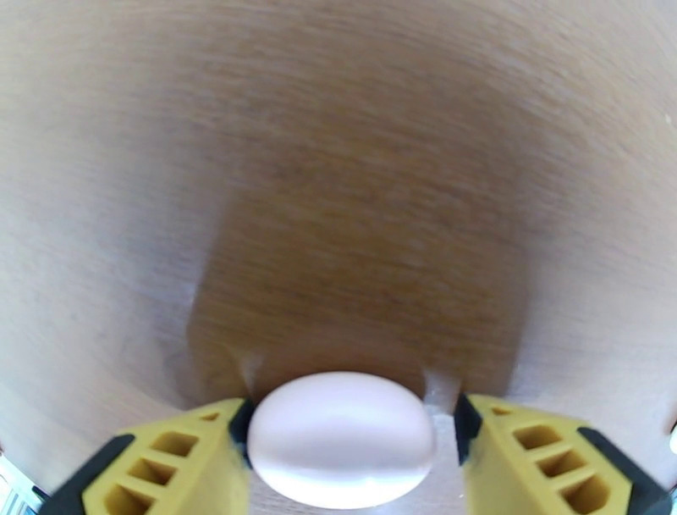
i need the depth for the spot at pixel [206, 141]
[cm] 6.6 cm
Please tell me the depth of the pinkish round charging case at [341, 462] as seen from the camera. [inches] 2.7 in
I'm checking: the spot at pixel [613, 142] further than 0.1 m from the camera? no
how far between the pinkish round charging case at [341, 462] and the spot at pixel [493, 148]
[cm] 7.5 cm
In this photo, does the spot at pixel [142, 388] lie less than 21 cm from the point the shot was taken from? yes
